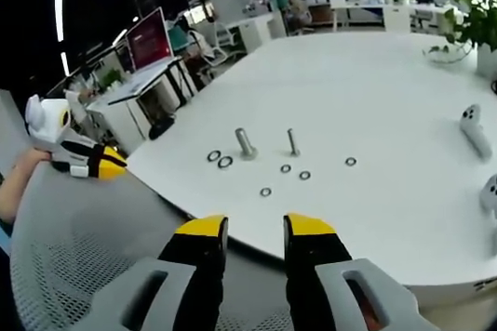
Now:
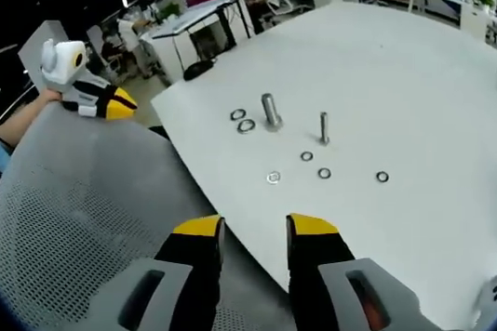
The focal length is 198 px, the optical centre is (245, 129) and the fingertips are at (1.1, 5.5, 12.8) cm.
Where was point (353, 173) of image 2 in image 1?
[327, 168]
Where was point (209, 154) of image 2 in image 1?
[200, 193]
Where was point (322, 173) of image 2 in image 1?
[303, 175]
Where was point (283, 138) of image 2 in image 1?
[260, 161]
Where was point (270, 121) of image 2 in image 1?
[246, 151]
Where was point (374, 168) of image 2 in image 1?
[343, 158]
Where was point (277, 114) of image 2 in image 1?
[250, 145]
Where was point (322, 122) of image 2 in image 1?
[290, 137]
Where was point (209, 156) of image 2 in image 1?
[200, 195]
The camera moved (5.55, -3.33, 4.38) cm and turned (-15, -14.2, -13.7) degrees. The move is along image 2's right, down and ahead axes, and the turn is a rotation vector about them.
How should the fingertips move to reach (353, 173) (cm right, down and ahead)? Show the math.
In image 1: (327, 168)
Lens distortion: large, but it mostly cancels out here
Corrected for the turn = (327, 168) rotated by (15, 14.2, 13.7) degrees = (381, 144)
Shift in y = 144 − 173 = -29 px
Pixels from centre = 144 − 129 = 15 px
Depth = (focal length × move down − pixels from centre × move ahead) / shift = (198 × (-3.33) − 15 × 4.38) / (-29) = (-659.34 − 65.7) / (-29) = -725.04 / (-29) = 25.0 cm
Right of the camera ≈ 15.5 cm
Down from the camera ≈ 6.4 cm
Offset = (right, down, depth) − fingertips = (15.5, 6.4, 25.0) − (1.1, 5.5, 12.8) = (14.4, 0.9, 12.2) cm
Between the fingers? no
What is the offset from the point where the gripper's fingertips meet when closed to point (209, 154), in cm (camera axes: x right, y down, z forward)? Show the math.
In image 1: (200, 193)
Lens distortion: too large to triangulate
Estimated depth ≈ 35.3 cm
Right of the camera ≈ -6.6 cm
Down from the camera ≈ 4.6 cm
Offset = (right, down, depth) − fingertips = (-6.6, 4.6, 35.3) − (1.1, 5.5, 12.8) = (-7.7, -0.9, 22.5) cm
Between the fingers? no
